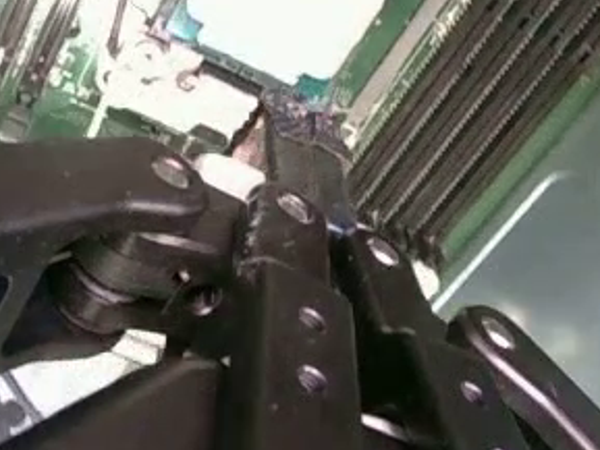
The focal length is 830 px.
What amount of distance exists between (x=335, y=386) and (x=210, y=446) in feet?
0.050

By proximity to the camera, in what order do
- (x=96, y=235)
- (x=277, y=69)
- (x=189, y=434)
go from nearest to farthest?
1. (x=189, y=434)
2. (x=96, y=235)
3. (x=277, y=69)

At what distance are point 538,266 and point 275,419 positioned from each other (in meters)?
0.170

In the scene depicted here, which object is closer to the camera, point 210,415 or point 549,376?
point 210,415

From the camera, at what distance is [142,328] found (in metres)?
0.110

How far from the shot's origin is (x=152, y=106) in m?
0.220

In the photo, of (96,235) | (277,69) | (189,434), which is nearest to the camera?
(189,434)

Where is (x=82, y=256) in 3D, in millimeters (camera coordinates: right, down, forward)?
(-29, 4, 106)

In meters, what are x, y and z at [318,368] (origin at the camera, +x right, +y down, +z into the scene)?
(0.002, 0.015, 0.086)

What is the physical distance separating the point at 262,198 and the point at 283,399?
0.160 ft

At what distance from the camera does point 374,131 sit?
0.232 metres

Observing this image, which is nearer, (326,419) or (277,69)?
(326,419)

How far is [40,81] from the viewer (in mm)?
210

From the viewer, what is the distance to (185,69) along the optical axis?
0.692ft

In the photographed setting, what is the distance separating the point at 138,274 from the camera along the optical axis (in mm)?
108

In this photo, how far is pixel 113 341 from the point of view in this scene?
0.108 metres

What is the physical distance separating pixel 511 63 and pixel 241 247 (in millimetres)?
138

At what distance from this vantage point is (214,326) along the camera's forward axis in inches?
3.86

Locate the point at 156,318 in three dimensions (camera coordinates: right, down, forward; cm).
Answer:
(-2.0, 1.3, 11.1)

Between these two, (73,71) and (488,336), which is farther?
(73,71)

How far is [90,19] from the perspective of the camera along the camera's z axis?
0.205 metres

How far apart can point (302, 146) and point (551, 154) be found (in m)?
0.114

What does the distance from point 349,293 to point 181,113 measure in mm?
116
